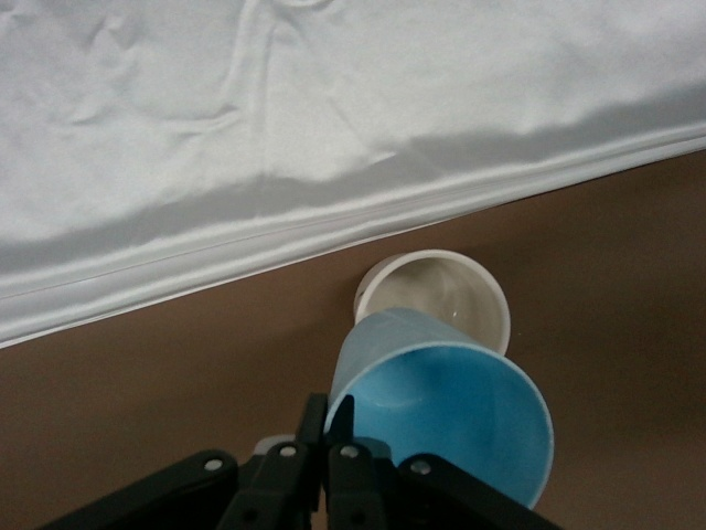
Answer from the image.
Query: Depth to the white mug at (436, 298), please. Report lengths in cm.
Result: 33.3 centimetres.
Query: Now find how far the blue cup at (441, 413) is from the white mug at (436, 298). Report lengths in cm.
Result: 13.7 centimetres.
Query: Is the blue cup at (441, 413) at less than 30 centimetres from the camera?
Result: Yes.
